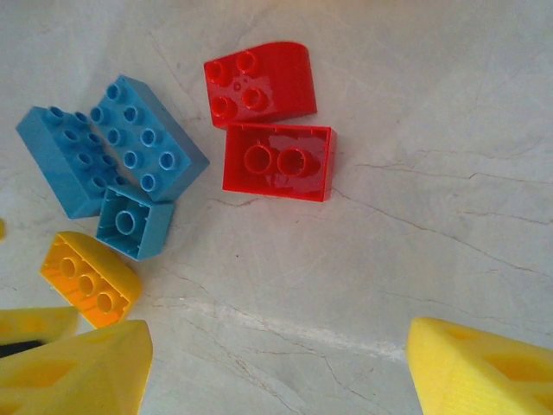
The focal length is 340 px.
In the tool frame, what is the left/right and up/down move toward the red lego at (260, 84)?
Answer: Left: 7 millimeters, up: 55 millimeters.
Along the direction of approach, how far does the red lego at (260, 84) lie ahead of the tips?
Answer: 95 millimeters.
